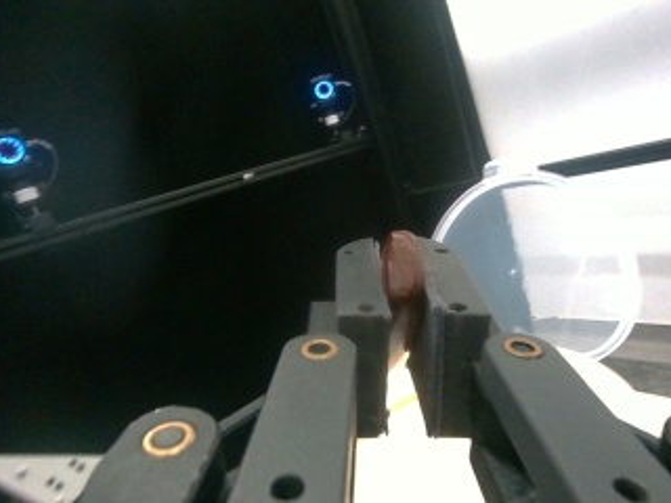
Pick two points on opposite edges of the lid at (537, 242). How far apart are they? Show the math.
True size ≈ 14.0 cm
Edges: (490, 177), (613, 346)
Size in the image = sqrt((613 - 490)^2 + (346 - 177)^2) = 209 px
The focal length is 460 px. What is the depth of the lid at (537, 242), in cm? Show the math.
Distance = focal length * true size / size in the image = 460 * 14.0 / 209 = 30.8 cm
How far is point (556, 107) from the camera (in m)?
1.69
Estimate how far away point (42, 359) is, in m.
1.05
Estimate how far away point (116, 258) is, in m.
1.14
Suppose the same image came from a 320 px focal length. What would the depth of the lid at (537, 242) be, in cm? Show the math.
Distance = focal length * true size / size in the image = 320 * 14.0 / 209 = 21.4 cm
